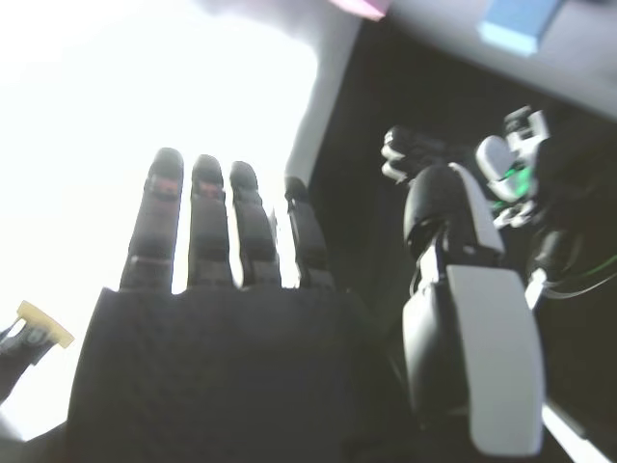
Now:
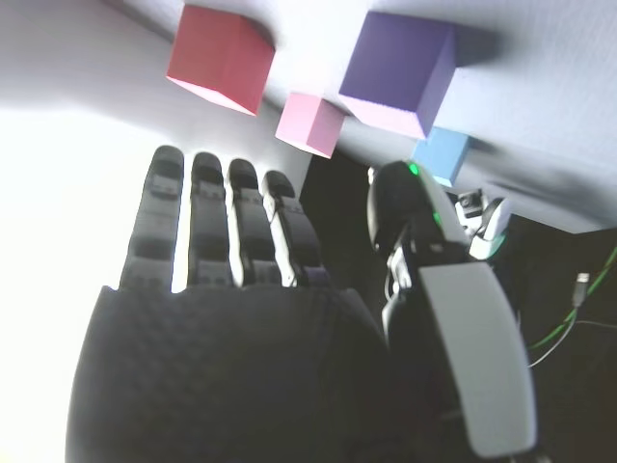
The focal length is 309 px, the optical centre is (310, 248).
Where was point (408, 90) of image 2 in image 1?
out of view
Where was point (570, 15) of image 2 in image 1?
out of view
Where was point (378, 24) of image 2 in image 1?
out of view
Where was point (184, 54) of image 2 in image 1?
out of view
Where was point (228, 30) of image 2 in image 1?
out of view
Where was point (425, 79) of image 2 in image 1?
out of view
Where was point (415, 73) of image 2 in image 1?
out of view
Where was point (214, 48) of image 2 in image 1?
out of view
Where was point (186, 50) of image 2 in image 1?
out of view
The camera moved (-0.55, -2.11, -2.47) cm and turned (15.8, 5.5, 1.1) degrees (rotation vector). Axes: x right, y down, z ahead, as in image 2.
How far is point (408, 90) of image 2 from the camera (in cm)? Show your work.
Match in image 1: out of view, so can't triangulate
Depth by eye ≈ 15.7 cm
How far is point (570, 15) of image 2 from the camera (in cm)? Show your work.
Match in image 1: out of view, so can't triangulate
Depth by eye ≈ 11.3 cm
